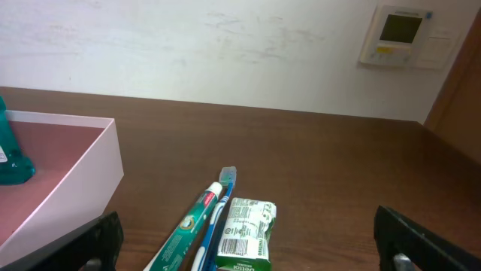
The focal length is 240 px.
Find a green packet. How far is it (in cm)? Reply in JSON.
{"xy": [243, 251], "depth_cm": 23.6}
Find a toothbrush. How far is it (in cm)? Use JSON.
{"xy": [228, 175], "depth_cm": 36.2}
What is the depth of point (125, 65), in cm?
57.0
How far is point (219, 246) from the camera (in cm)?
24.3
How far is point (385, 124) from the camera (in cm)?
63.5
